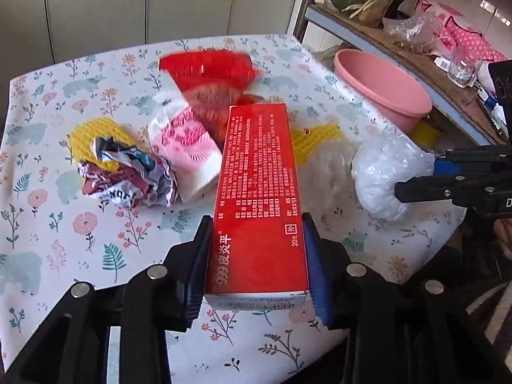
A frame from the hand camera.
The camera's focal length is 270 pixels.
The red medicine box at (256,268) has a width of 39 millimeters.
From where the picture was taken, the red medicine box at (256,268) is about 99 millimeters away.
